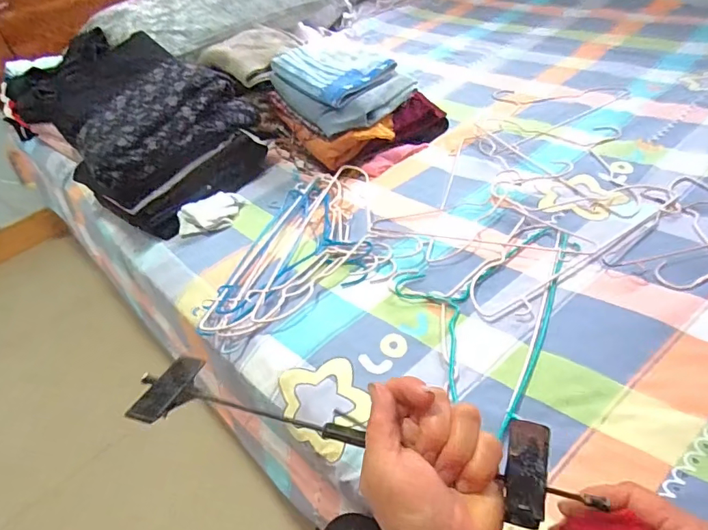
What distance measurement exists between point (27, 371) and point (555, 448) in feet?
5.52

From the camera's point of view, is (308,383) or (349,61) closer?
(308,383)

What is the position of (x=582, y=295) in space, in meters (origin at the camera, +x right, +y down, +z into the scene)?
(0.345, 0.046, 0.748)

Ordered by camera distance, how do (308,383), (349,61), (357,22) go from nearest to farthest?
(308,383)
(349,61)
(357,22)

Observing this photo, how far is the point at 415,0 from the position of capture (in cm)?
212.3

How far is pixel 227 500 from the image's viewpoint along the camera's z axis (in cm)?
105.7

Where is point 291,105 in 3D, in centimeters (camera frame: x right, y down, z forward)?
(-14.7, -37.5, 116.6)

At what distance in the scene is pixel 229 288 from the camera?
0.85 metres

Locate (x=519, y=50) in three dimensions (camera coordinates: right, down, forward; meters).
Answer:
(0.533, -0.694, 1.601)

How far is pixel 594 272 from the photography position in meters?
0.78

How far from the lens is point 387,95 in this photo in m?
1.11

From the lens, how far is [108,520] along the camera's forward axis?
3.509ft

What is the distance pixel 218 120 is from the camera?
3.515 feet

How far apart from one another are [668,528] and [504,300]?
1.616 feet

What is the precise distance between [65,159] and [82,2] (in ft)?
2.58

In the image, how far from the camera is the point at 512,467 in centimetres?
29.7

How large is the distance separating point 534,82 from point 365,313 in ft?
3.04

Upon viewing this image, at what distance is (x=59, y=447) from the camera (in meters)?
1.50

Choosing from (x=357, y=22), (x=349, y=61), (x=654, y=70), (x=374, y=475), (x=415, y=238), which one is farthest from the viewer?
(x=357, y=22)

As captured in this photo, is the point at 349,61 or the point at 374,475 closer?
the point at 374,475

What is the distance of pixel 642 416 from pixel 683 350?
0.419ft

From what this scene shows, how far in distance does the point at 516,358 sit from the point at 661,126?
2.531 feet
